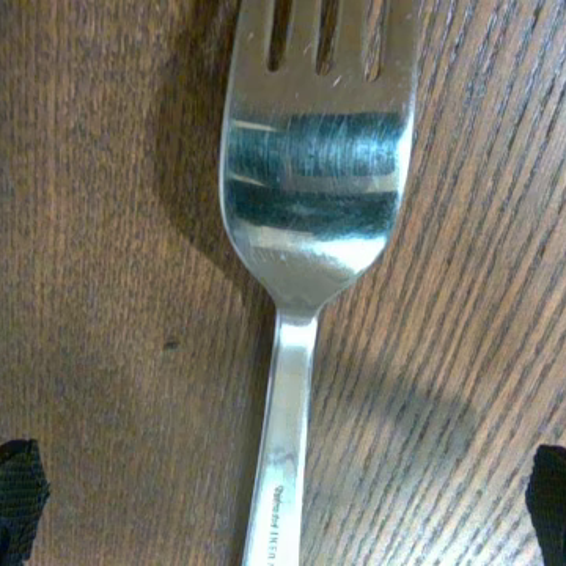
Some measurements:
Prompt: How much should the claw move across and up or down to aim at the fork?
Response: Right: 5 mm and up: 58 mm

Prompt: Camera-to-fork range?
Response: Roughly 78 mm

